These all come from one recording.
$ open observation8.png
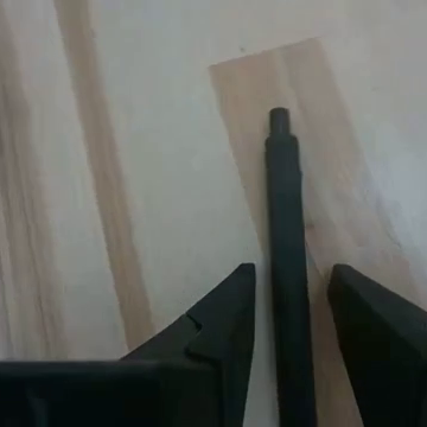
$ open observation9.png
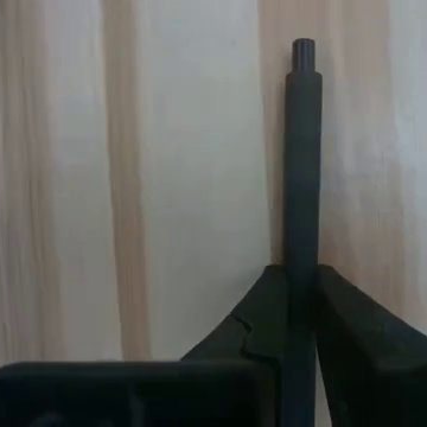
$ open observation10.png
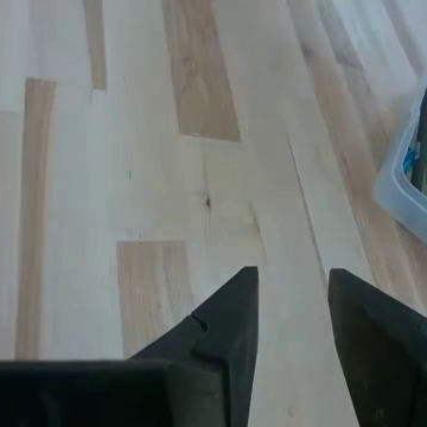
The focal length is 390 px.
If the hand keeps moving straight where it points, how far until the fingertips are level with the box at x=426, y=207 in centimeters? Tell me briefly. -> 18.0 centimeters from the fingertips.
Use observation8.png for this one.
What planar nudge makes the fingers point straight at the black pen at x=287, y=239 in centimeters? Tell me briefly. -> Move 0.3 centimeters left and 1.7 centimeters up to align with the black pen at x=287, y=239.
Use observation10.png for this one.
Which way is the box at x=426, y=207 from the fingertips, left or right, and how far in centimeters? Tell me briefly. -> Estimate: 11.7 centimeters right.
